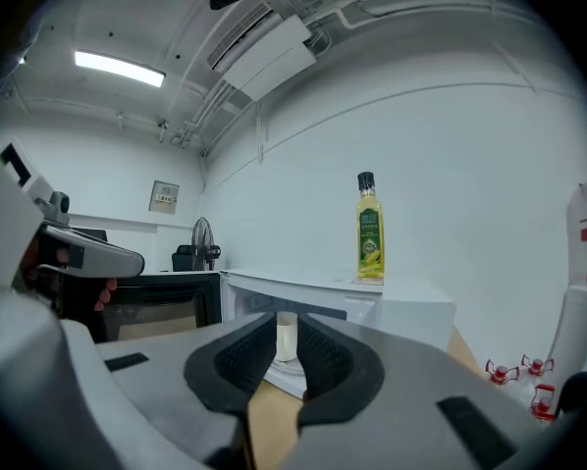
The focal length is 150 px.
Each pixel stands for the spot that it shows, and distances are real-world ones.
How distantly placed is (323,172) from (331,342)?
109.6 cm

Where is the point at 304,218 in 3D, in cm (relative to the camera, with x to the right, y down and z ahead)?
(8.2, -12.1, 107.0)

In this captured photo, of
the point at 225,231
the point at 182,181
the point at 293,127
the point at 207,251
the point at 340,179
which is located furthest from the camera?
the point at 182,181

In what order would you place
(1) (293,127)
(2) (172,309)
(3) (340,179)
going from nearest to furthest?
(2) (172,309)
(3) (340,179)
(1) (293,127)

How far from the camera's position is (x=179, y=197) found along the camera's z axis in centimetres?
215.3

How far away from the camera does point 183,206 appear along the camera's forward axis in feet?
7.27

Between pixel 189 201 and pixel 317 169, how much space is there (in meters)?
2.40

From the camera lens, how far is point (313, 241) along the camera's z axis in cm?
100.7

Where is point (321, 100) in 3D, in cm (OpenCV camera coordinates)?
(26.5, -123.8, 108.5)

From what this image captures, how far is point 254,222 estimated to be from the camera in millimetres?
1420

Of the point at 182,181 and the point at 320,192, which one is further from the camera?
the point at 182,181

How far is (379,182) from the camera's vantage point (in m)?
0.78

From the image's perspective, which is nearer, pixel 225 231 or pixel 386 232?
pixel 386 232

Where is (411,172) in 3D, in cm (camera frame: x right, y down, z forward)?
(65.7, -35.0, 66.7)

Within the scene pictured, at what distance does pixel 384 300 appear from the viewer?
0.428 feet

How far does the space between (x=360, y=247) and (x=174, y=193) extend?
9.622 feet

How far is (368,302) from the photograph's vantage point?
0.16 meters

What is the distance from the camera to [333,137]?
0.99 meters

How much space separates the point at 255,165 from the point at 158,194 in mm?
1837

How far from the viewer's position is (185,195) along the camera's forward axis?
2234 millimetres

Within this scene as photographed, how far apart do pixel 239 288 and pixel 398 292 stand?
1.129 ft

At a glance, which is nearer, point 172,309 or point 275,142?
point 172,309

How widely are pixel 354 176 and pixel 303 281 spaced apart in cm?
86.9
